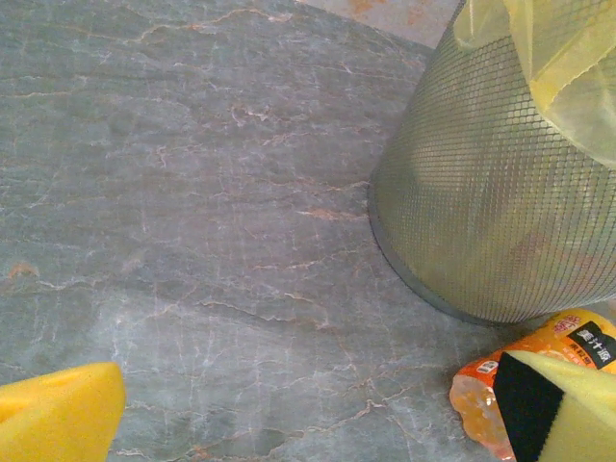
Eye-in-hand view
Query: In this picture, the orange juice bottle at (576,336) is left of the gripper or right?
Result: Right.
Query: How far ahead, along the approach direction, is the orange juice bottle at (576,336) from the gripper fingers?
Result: 151mm.
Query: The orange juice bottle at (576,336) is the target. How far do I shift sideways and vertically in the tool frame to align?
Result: Right by 199mm; down by 119mm.
